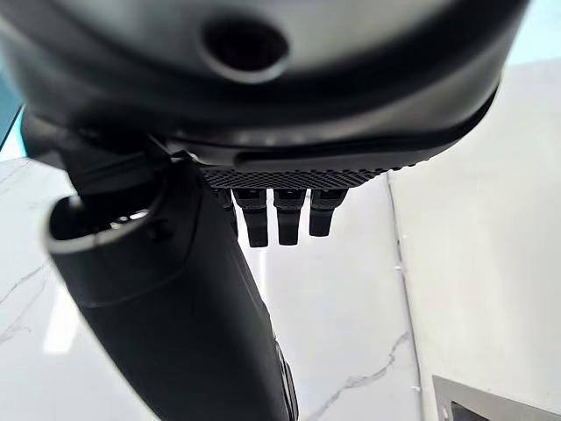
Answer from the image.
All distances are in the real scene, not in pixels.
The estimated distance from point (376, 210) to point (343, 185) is 47.5 cm.
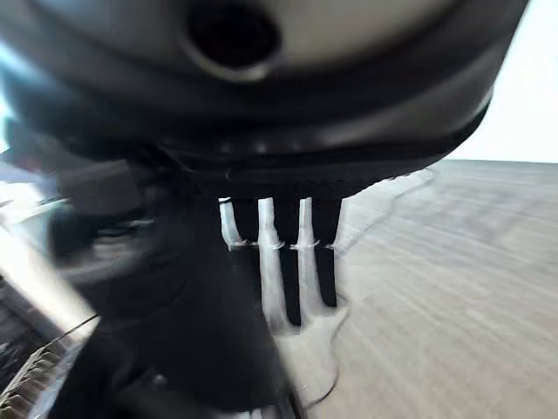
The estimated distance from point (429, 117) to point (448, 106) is 0.5 cm.
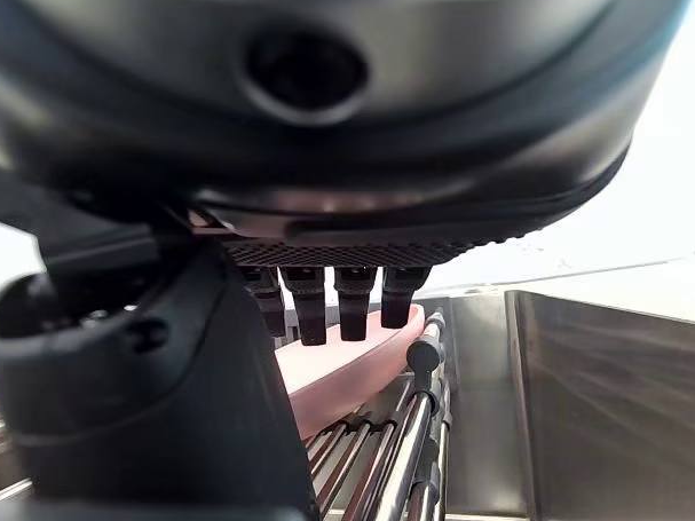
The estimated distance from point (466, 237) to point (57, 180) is 7.0 cm.
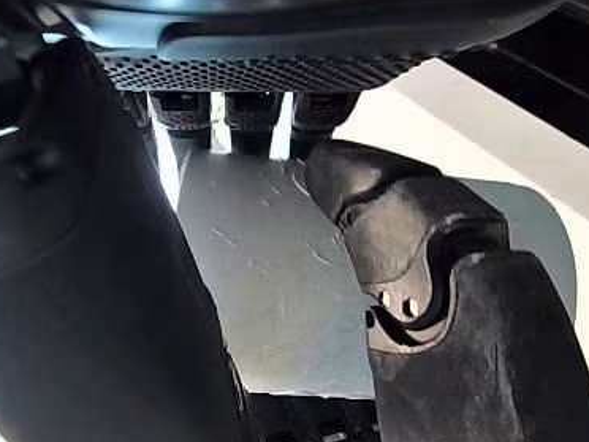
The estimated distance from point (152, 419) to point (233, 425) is 1.9 cm.
